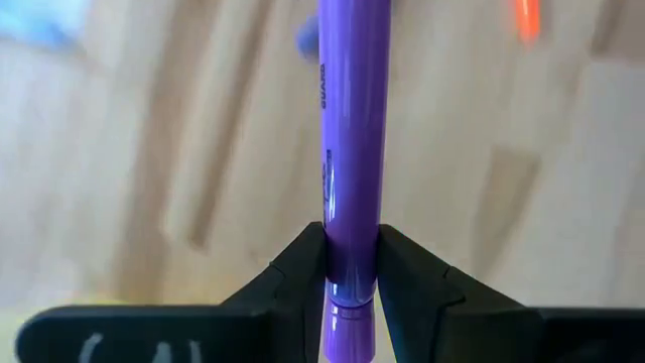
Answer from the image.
What's the camera depth reading for the spot at pixel [81, 194]?
Answer:
That's 280 mm.
Which is nearer in depth, the spot at pixel [468, 154] or the spot at pixel [72, 239]?
Answer:
The nearer one is the spot at pixel [468, 154].
How far do you reckon the spot at pixel [81, 194] is from the spot at pixel [72, 239]?
Answer:
They're about 40 mm apart.
What is the distance between the camera and the spot at pixel [574, 76]?
Answer:
Roughly 207 mm from the viewpoint.
what's the real distance the spot at pixel [574, 76] to the spot at pixel [75, 138]
Answer:
Approximately 387 mm.
Can you tell how far the spot at pixel [75, 138] is from the camera?
Answer:
Maybe 282 mm.
